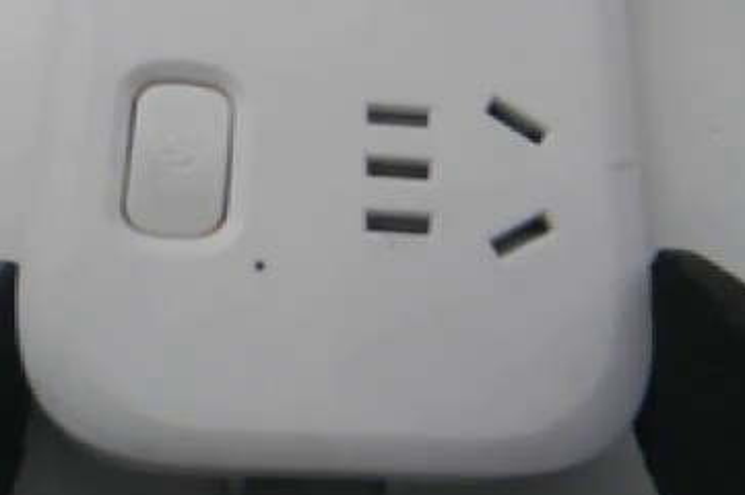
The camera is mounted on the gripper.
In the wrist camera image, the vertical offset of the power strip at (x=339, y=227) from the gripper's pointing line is 1.9 cm up.
